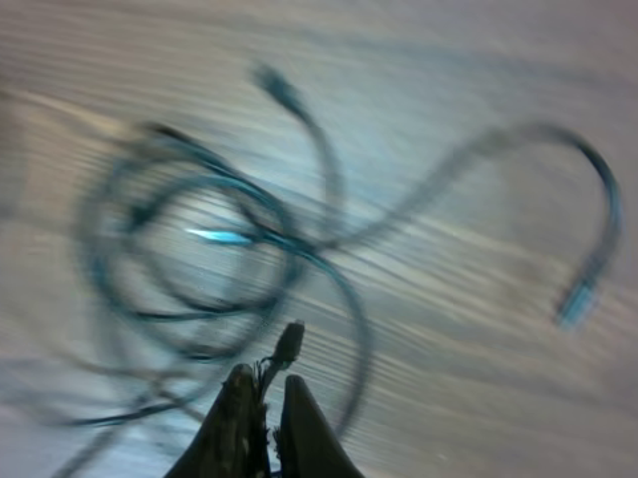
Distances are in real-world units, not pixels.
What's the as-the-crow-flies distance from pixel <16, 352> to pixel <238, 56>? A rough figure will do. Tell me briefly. About 24 cm.
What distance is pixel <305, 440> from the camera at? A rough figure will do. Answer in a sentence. Its depth is about 6 cm.
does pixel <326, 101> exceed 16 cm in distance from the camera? Yes
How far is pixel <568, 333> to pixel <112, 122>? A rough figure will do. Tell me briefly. Looks like 32 cm.
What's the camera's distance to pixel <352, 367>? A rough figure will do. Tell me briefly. Estimated at 28 cm.
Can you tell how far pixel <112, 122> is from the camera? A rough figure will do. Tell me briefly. Close to 26 cm.
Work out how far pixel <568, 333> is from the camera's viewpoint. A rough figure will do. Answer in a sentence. The depth is 29 cm.
